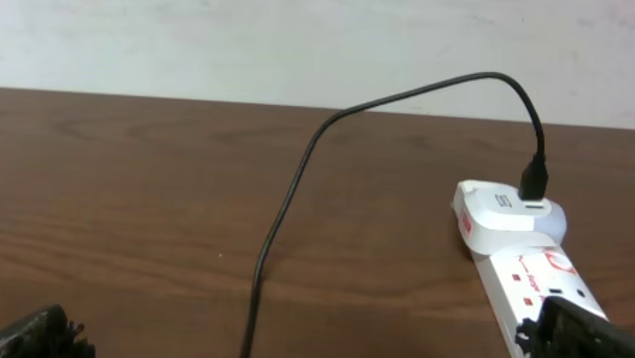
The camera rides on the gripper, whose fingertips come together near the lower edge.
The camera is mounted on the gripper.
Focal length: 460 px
Question: How far ahead along the tool axis is the socket located at (525, 253) from the TCP?
[a] 9 cm [b] 43 cm [c] 20 cm
Answer: c

Question: Do you need to move left to be aligned with the socket located at (525, 253)?
[a] Yes [b] No
Answer: b

